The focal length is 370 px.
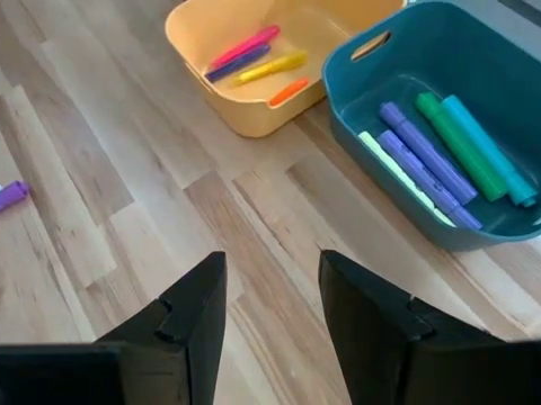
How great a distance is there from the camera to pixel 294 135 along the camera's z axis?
37.7cm

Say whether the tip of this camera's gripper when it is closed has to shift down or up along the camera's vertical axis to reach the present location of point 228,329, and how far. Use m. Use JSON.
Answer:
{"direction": "down", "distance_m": 0.087}

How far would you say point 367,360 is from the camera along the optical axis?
0.08 metres

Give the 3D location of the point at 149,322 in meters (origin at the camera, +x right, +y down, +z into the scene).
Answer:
(-0.022, 0.021, 0.063)

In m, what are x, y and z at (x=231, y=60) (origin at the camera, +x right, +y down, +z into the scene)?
(-0.044, -0.160, 0.406)

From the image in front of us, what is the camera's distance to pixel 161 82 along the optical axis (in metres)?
0.41

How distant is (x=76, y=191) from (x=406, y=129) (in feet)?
1.08

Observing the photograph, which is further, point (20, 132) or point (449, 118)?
point (20, 132)

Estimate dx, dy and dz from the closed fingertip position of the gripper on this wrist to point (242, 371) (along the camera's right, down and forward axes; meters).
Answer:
(-0.024, 0.117, 0.180)

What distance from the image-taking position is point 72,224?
34.3 cm

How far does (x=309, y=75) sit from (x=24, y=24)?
1.283 feet

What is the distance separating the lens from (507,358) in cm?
4.2

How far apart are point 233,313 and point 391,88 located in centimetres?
27.5

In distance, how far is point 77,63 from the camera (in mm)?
429

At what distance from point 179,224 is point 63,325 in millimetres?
134

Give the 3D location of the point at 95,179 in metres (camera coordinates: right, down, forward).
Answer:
(-0.181, -0.024, 0.363)

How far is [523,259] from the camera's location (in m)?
0.32

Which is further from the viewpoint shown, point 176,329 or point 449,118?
point 449,118

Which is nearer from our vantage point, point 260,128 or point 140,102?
point 260,128

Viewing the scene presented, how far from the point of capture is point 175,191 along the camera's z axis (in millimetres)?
355

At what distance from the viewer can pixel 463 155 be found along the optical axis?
0.34 metres

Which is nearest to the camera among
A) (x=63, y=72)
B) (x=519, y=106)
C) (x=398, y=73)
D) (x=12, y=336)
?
(x=12, y=336)

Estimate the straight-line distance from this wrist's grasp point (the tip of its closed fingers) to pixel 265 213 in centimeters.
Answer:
23.4

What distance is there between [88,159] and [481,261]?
386 millimetres

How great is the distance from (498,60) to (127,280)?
0.37 meters

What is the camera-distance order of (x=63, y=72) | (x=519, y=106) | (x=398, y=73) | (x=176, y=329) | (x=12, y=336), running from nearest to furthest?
(x=176, y=329) < (x=12, y=336) < (x=519, y=106) < (x=398, y=73) < (x=63, y=72)

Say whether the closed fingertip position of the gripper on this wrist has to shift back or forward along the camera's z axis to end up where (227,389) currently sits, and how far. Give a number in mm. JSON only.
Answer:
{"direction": "forward", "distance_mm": 174}
